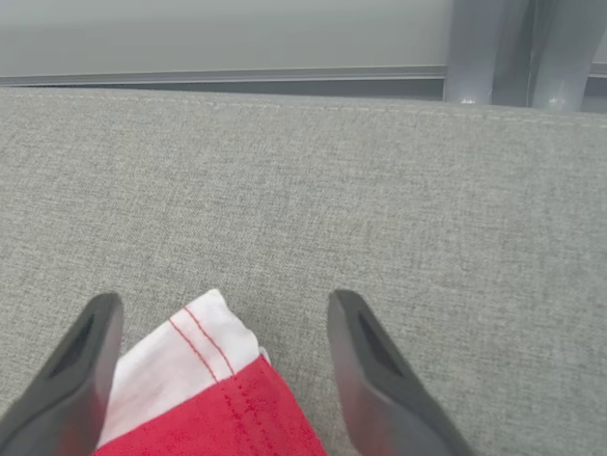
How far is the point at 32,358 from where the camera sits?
6.75 inches

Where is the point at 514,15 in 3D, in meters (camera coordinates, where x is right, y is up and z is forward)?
(0.155, 0.159, 0.421)

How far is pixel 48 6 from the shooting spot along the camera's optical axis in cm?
51.7

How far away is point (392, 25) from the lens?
47.6cm

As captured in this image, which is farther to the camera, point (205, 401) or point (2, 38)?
point (2, 38)

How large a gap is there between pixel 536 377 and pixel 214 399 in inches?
3.60

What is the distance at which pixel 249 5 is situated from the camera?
1.581 feet

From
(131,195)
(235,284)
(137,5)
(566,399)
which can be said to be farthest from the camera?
(137,5)

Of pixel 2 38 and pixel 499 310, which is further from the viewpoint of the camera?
pixel 2 38

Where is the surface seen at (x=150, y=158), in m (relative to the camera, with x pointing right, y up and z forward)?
(-0.065, 0.030, 0.211)

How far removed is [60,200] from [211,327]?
0.318 ft

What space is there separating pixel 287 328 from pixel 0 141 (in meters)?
0.176

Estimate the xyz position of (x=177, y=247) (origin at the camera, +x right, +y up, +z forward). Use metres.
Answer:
(-0.047, -0.007, 0.186)

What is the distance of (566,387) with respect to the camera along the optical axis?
0.146 m

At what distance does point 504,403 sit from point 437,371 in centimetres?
1.9

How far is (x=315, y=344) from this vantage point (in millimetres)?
160

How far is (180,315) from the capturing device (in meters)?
0.163

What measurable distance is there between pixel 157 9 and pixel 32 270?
392mm

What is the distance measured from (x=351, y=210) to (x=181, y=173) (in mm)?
71

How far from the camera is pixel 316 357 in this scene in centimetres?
15.8

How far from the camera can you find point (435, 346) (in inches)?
6.13

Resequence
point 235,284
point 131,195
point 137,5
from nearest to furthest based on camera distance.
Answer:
point 235,284, point 131,195, point 137,5

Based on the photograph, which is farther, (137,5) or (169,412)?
(137,5)
